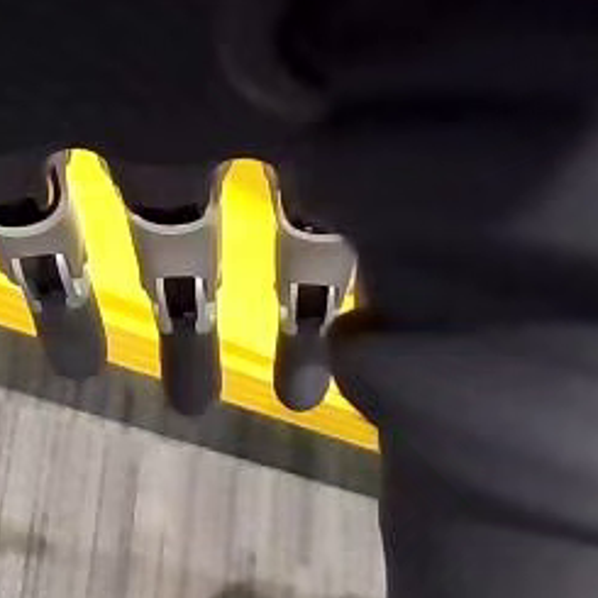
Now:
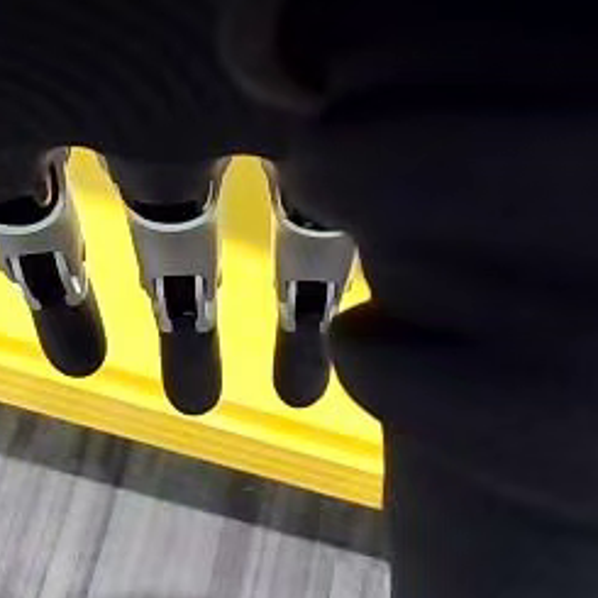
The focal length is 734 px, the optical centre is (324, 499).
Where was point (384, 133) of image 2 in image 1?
on the gripper
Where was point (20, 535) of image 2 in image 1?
out of view
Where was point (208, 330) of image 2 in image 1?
on the gripper
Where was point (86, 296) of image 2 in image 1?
on the gripper
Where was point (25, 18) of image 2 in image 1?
on the gripper
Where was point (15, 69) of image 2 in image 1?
on the gripper
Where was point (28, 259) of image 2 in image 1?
on the gripper
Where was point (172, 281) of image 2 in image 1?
on the gripper
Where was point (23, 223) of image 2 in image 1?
on the gripper
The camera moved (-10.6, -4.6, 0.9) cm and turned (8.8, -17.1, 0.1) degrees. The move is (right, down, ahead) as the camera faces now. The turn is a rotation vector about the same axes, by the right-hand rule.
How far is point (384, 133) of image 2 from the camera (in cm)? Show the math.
Match in image 1: it moves with the camera, so can't triangulate
Estimated depth ≈ 5.1 cm
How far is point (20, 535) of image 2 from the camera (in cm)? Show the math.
Match in image 1: out of view, so can't triangulate
Estimated depth ≈ 59.7 cm
